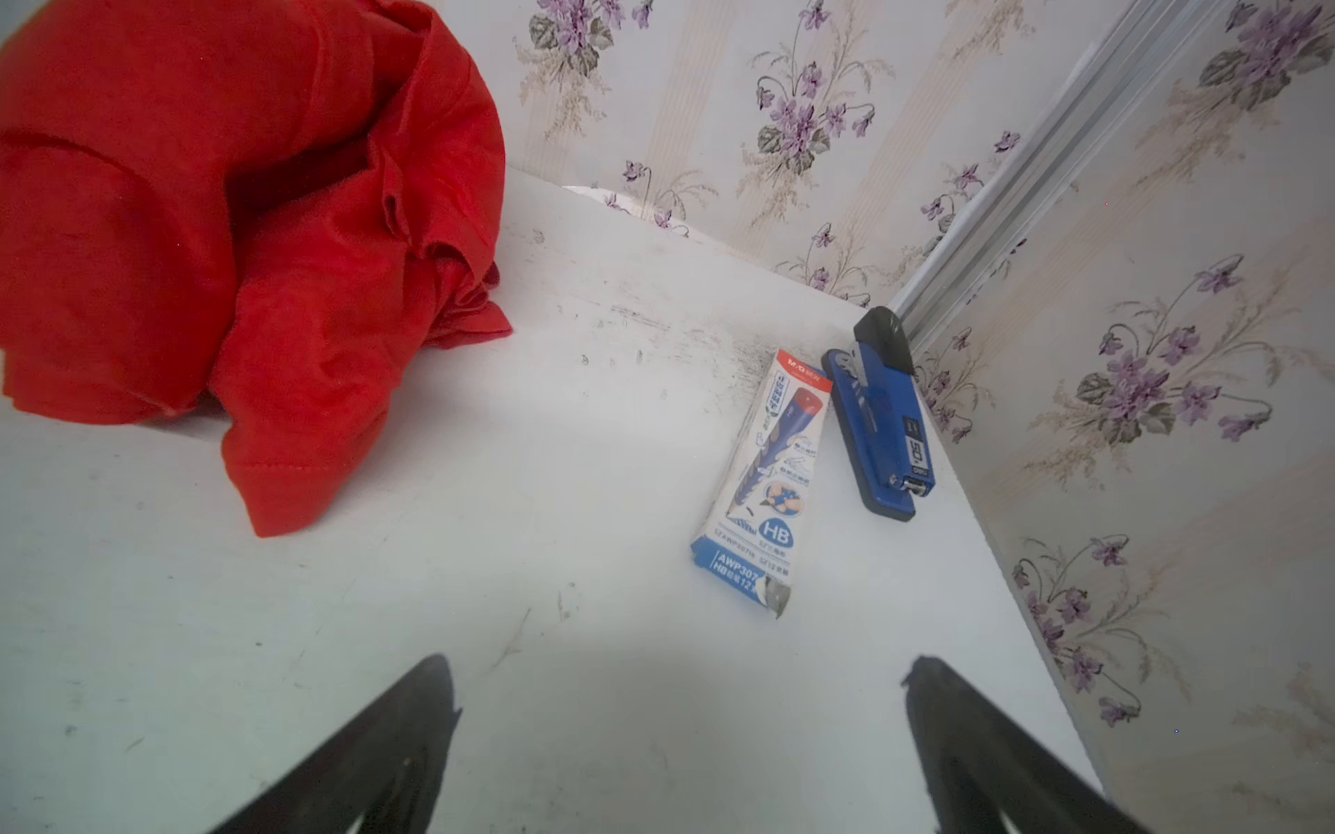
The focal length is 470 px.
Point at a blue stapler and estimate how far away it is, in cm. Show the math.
Position in the image: (873, 395)
Endpoints: (857, 324), (911, 517)
Span in the image = sqrt((911 - 857)**2 + (517 - 324)**2) = 200 px
Physical span ~ 14.4 cm
Distance = focal length * physical span / span in the image = 470 * 14.4 / 200 = 33.8 cm
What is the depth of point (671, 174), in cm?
46.8
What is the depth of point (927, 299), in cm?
52.8
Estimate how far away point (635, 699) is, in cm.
18.2
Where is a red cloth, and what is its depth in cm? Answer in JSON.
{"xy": [252, 158], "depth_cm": 16.1}
